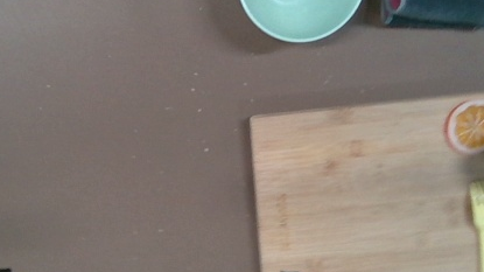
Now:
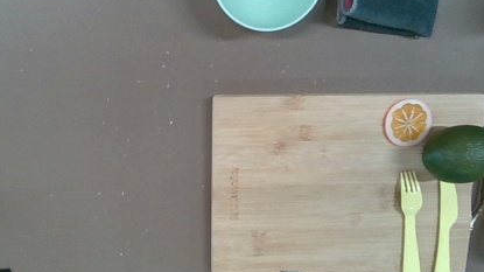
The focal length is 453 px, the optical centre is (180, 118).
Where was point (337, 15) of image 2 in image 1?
[382, 15]
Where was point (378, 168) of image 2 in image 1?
[444, 180]
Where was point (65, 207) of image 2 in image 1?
[100, 250]
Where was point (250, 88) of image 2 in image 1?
[290, 104]
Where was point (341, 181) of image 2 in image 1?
[402, 198]
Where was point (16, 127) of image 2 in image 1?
[41, 169]
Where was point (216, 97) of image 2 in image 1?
[253, 118]
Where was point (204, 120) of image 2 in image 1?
[243, 144]
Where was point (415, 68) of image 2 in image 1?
[476, 64]
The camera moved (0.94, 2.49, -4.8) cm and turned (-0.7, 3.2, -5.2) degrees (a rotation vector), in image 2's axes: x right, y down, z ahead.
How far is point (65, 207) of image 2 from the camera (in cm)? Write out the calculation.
Match in image 1: (100, 250)
Lens distortion: small
Corrected for the turn = (100, 250) rotated by (0.7, -3.2, 5.2) degrees = (62, 237)
Disparity in y = 237 − 207 = 30 px
Pixels from centre = 237 − 118 = 119 px
Depth = (focal length × move down − pixels from centre × move ahead) ÷ disparity = (453 × 2.49 − 119 × (-4.8)) ÷ 30 = (1127.97 − (-571.2)) ÷ 30 = 1699.17 ÷ 30 = 56.6 cm
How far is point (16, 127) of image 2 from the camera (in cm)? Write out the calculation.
Match in image 1: (41, 169)
Lens distortion: small
Corrected for the turn = (41, 169) rotated by (0.7, -3.2, 5.2) degrees = (9, 150)
Disparity in y = 150 − 127 = 23 px
Pixels from centre = 150 − 118 = 32 px
Depth = (focal length × move down − pixels from centre × move ahead) ÷ disparity = (453 × 2.49 − 32 × (-4.8)) ÷ 23 = (1127.97 − (-153.6)) ÷ 23 = 1281.57 ÷ 23 = 55.7 cm
